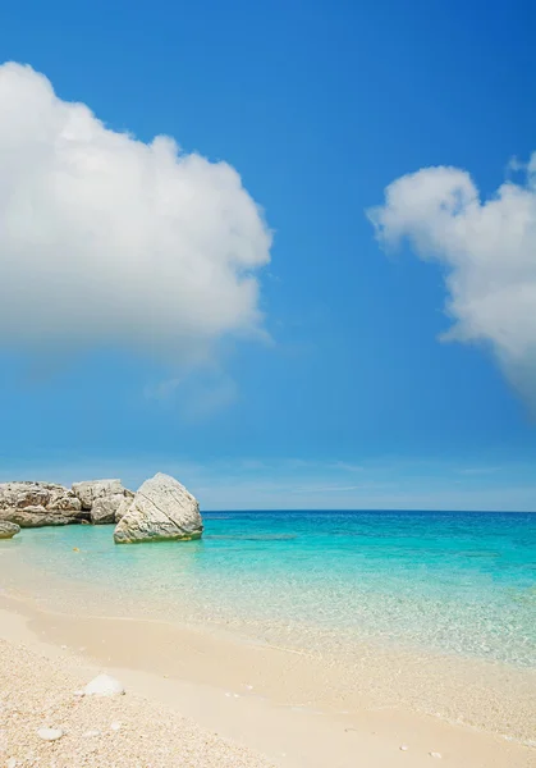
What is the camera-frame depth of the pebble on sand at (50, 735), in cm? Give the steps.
Edges: (37, 733), (63, 734)
Actual size parallel to the image plane ≈ 21.9 cm
Size in pixels = √((63 - 37)² + (734 - 733)²) = 26 px
Focal length ≈ 530 px
Distance from the camera = focal length × actual size / size in pixels = 530 × 21.9 / 26 = 446.4 cm
